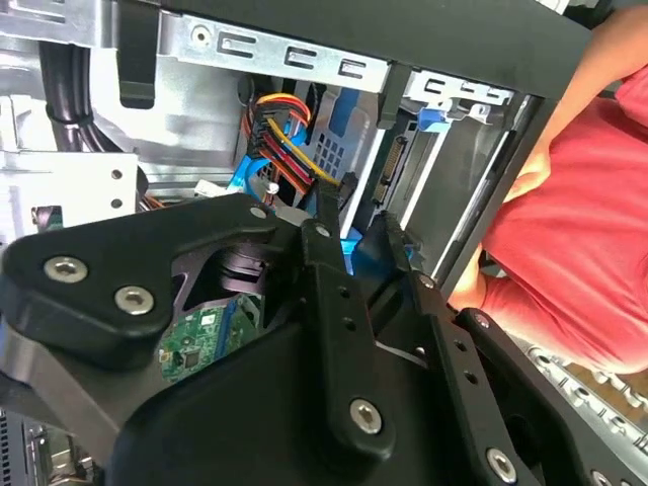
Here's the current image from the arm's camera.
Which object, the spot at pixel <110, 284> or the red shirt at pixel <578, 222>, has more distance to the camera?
The red shirt at pixel <578, 222>.
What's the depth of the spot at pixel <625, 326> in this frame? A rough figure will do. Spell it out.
Six hundred sixty-three millimetres.
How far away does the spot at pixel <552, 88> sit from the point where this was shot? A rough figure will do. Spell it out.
Two hundred thirteen millimetres.
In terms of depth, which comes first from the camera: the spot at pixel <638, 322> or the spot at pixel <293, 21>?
The spot at pixel <293, 21>.
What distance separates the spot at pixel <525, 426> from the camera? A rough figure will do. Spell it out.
Ninety-two millimetres.
